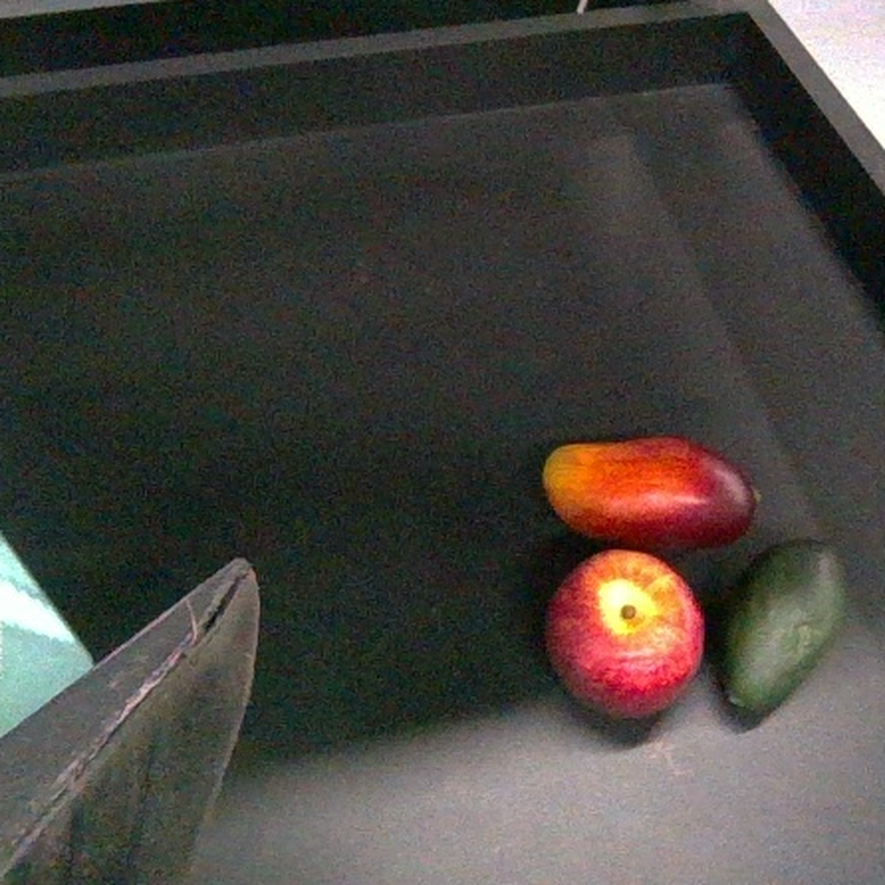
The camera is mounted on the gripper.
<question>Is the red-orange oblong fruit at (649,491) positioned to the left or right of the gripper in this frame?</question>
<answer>right</answer>
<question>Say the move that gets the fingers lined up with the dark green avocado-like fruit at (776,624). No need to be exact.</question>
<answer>13 centimetres to the right, 23 centimetres down</answer>
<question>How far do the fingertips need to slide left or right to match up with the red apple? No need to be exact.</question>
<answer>5 centimetres to the right</answer>
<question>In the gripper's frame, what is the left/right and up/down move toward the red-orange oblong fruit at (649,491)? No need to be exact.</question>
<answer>7 centimetres to the right, 19 centimetres down</answer>
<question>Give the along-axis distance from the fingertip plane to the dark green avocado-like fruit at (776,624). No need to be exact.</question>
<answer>about 22 centimetres</answer>
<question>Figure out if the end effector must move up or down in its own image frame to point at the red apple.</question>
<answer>down</answer>
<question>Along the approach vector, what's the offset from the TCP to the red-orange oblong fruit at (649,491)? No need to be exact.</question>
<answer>about 30 centimetres</answer>
